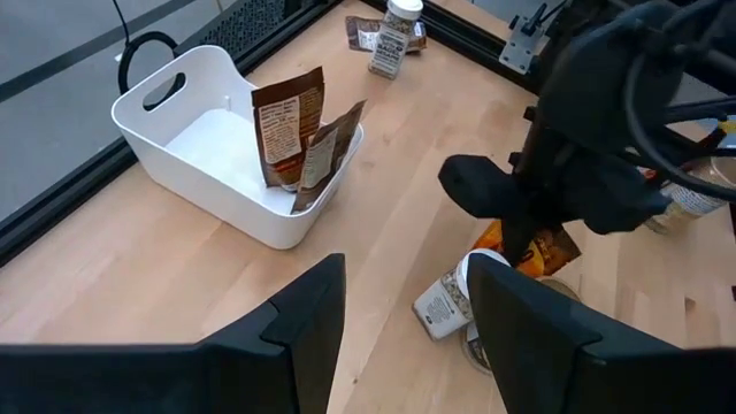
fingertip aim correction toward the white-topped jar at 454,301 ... Right by 5.8 centimeters, down by 11.9 centimeters.
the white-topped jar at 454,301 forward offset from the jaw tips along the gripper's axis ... 16.5 centimeters.
